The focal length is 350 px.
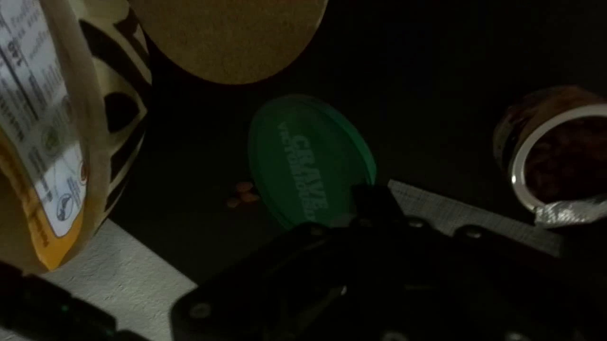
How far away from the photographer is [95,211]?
0.228 metres

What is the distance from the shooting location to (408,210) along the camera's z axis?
34.8 cm

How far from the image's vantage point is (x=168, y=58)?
1.102 ft

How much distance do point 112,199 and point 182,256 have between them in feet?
0.734

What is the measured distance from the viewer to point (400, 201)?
34.5 cm

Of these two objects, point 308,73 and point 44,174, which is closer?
point 44,174

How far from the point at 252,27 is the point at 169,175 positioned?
193 mm

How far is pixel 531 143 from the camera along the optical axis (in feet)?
0.777

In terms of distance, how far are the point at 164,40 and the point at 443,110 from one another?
0.258 m

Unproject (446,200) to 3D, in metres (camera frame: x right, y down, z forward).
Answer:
(0.135, 0.027, 0.335)

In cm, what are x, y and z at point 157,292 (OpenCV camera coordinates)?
(-18.1, 14.8, 42.6)

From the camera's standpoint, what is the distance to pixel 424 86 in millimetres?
296

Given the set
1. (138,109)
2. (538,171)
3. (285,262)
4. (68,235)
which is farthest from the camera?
(538,171)

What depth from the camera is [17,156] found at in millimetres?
164

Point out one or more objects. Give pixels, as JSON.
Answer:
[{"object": "round green lid", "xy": [303, 151]}]

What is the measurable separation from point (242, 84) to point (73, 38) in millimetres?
165

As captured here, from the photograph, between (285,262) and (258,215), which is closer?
(285,262)

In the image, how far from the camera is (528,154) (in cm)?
25.7
